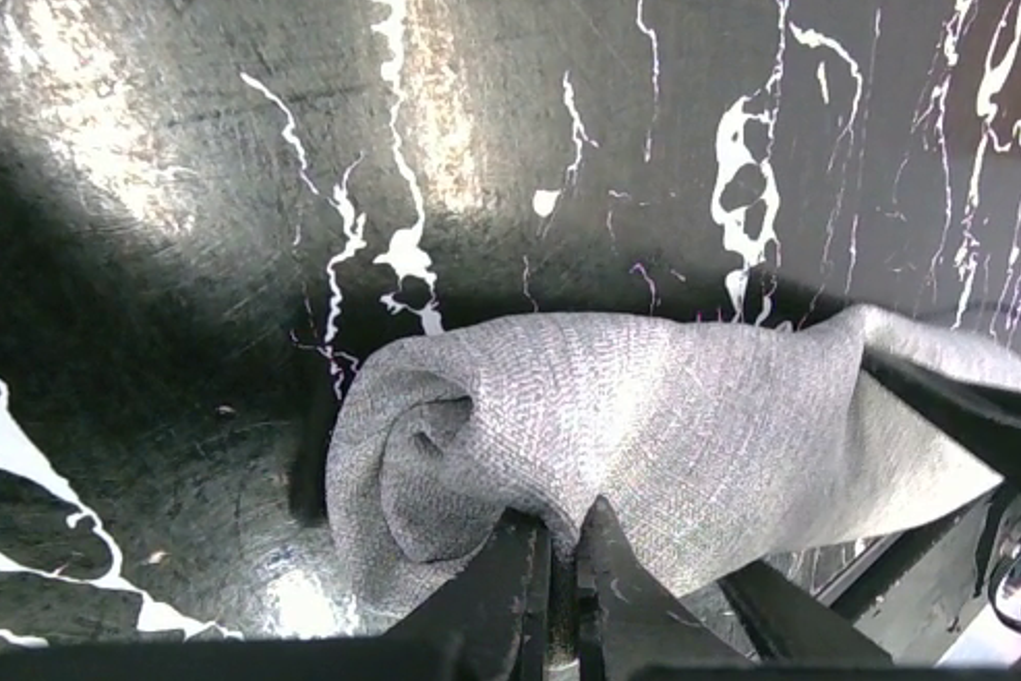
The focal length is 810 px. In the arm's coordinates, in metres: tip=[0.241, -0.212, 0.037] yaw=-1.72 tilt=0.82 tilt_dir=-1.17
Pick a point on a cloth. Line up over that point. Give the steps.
Cloth: pixel (736, 446)
Where the gripper would land: (479, 449)
Gap right in the picture ≈ 0.037 m
Gap up in the picture ≈ 0.002 m
Picture right, in the arm's axes = (cos(yaw), sin(yaw)) = (cos(-1.72), sin(-1.72)) = (-0.149, -0.989)
Picture up, in the arm's axes = (-sin(yaw), cos(yaw)) = (0.989, -0.149)
Move = gap right × picture right + gap up × picture up = 0.037 × (-0.149, -0.989) + 0.002 × (0.989, -0.149) = (-0.004, -0.037) m
New position = tip + move = (0.241, -0.212) + (-0.004, -0.037) = (0.237, -0.249) m
Length of the move = √((-0.004)² + (-0.037)²) = 0.037 m
Lined up before moving (within 0.02 m)? 0.037 ≥ 0.02, so no
